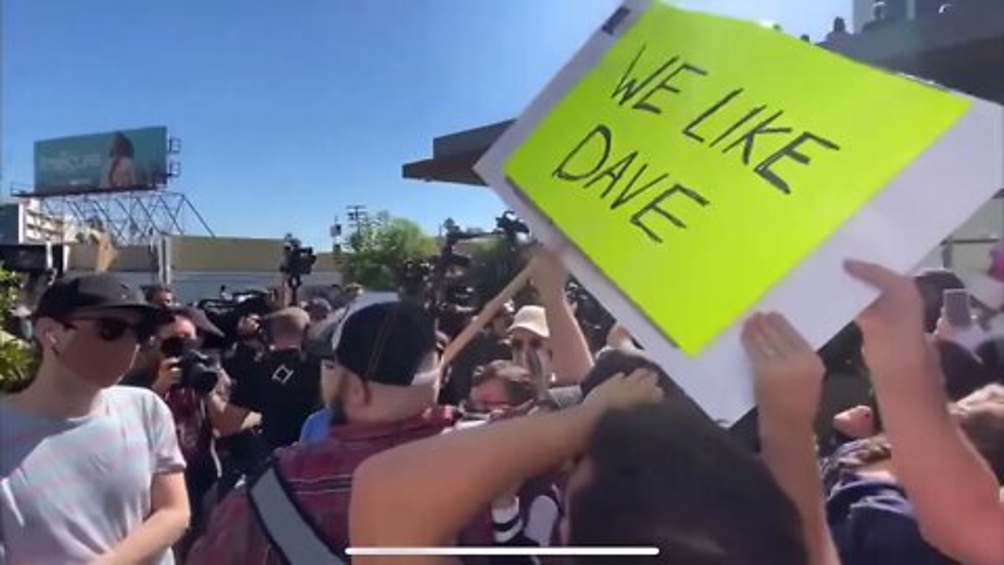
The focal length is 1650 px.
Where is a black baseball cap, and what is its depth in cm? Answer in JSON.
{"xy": [97, 300], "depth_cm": 276.0}
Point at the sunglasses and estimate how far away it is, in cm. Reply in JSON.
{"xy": [116, 329], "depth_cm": 279.3}
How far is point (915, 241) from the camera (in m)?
1.78
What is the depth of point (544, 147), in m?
1.97
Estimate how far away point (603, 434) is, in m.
1.88
